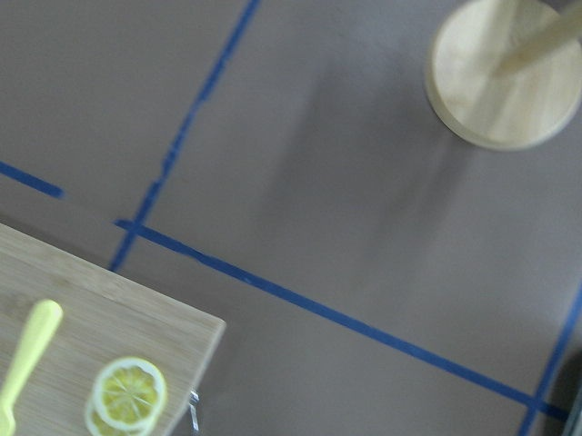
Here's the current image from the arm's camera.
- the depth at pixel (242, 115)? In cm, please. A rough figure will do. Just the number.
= 38
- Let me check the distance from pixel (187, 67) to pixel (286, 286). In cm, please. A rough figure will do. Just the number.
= 22
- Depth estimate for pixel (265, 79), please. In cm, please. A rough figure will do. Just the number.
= 39
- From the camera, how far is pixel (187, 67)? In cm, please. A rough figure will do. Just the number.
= 38
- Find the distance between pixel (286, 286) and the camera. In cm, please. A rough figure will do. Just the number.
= 38
